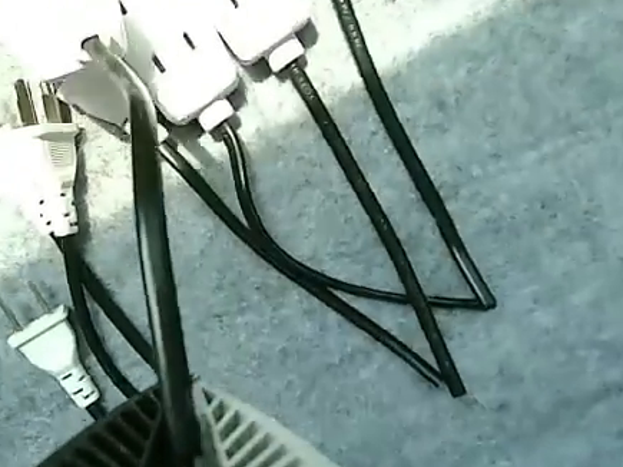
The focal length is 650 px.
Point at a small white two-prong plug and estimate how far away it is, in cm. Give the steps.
Location: (46, 341)
Endpoints: (24, 357), (76, 338)
Apparent span = sqrt((76 - 24)^2 + (357 - 338)^2) = 55 px
Actual span: about 2.0 cm
Depth = focal length * actual span / apparent span = 650 * 2.0 / 55 = 23.6 cm
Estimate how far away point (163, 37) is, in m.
0.206
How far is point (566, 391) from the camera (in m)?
0.234
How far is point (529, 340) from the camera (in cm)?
23.2
